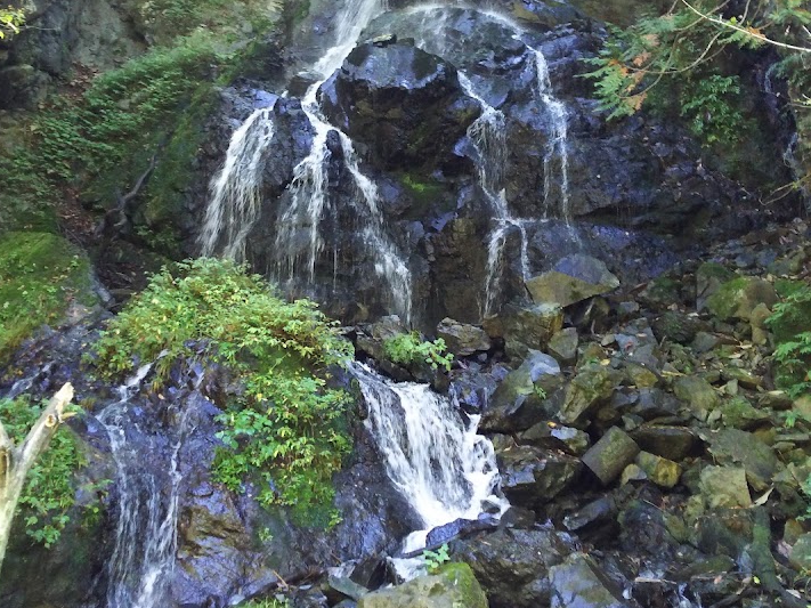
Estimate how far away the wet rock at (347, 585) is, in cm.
853.1
